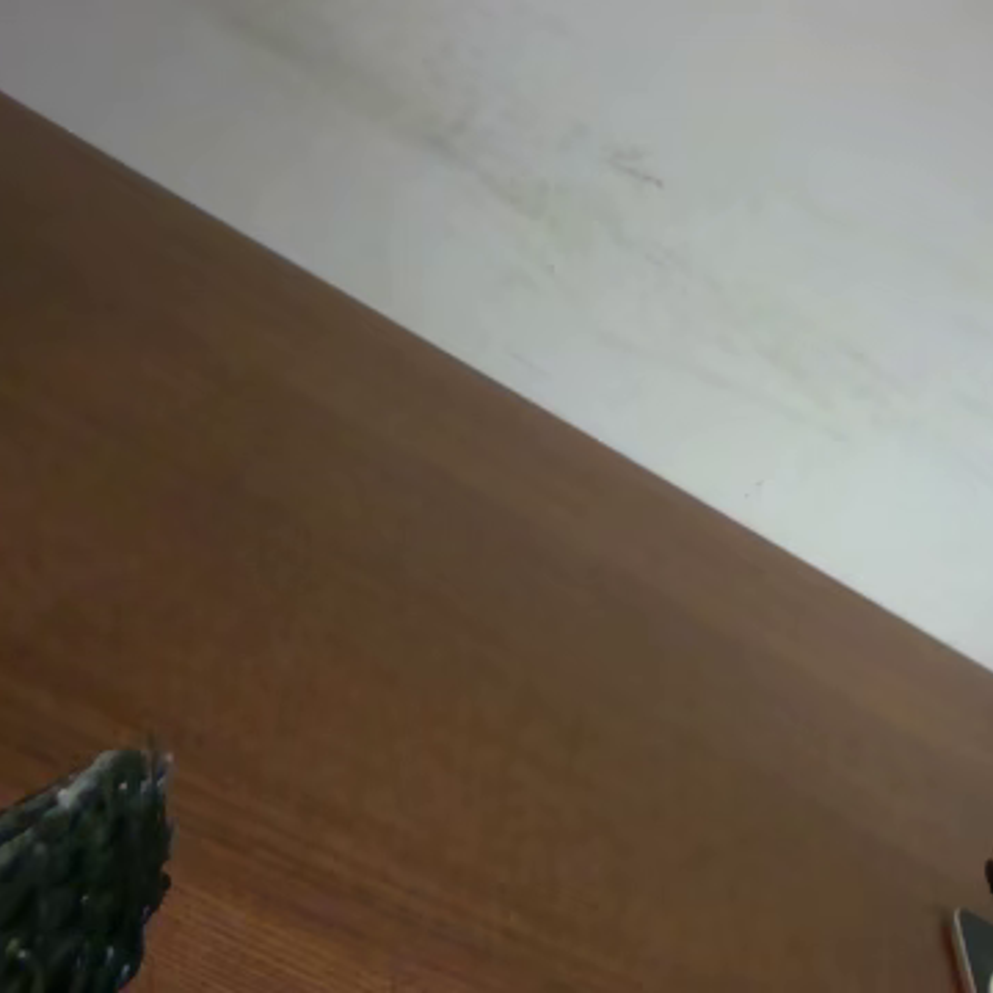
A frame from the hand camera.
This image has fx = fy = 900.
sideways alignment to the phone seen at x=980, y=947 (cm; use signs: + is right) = 17.2
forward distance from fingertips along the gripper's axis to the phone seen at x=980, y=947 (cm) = 20.1
